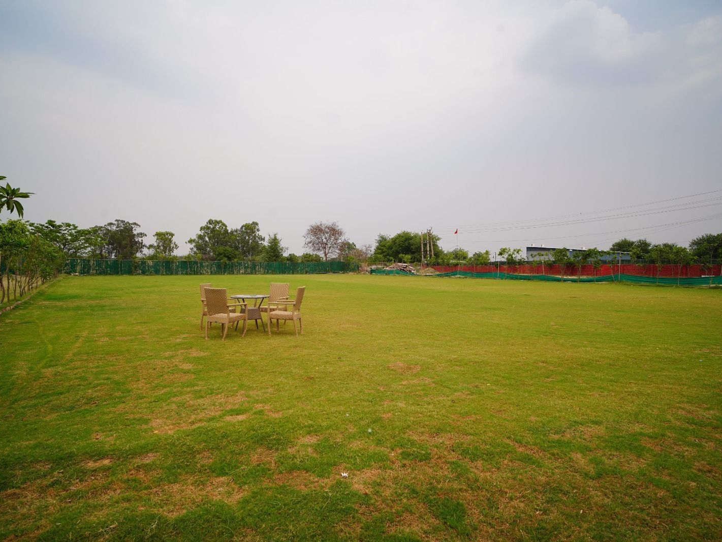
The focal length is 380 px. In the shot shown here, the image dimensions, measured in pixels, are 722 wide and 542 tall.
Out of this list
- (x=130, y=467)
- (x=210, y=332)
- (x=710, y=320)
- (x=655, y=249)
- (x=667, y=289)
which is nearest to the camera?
(x=130, y=467)

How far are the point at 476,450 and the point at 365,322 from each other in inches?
272

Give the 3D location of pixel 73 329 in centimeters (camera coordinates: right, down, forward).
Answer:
(-651, 134, 877)

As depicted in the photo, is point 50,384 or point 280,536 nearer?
point 280,536

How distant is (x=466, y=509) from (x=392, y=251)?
6714 cm

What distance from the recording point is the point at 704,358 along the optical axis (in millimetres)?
6299

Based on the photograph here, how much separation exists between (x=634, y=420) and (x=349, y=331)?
5.77m

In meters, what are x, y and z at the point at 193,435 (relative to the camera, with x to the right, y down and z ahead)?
(-1.54, 1.52, 3.53)

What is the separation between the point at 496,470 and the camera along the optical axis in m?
2.94

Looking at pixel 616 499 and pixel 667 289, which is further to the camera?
pixel 667 289

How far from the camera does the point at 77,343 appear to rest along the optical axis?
24.2 feet

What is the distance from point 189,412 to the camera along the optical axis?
4.07 metres

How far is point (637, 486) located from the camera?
274 cm

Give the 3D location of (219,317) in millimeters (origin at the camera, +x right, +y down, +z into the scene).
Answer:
(-2912, 954, 7885)

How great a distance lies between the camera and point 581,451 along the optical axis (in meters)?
3.22

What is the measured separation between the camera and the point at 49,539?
7.43 feet

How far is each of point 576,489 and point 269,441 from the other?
8.16ft

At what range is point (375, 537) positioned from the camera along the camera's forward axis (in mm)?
2265

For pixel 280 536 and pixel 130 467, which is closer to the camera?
pixel 280 536

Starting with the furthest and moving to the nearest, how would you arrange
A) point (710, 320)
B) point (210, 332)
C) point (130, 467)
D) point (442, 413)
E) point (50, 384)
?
point (710, 320) → point (210, 332) → point (50, 384) → point (442, 413) → point (130, 467)

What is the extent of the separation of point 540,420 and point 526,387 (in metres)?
1.05

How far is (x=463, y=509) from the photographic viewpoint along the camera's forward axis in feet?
8.24

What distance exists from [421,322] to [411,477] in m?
7.34
